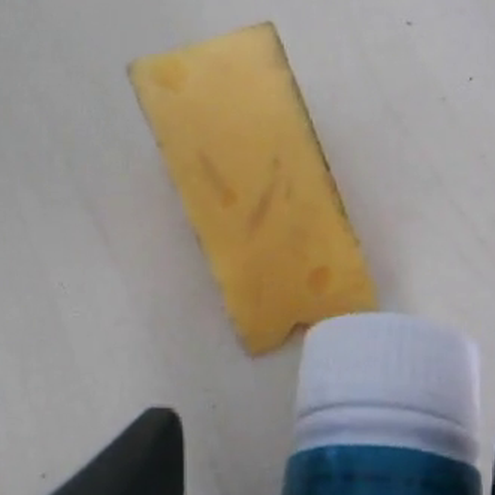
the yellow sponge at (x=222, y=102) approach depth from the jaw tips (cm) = 6
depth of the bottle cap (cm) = 12
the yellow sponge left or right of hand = left
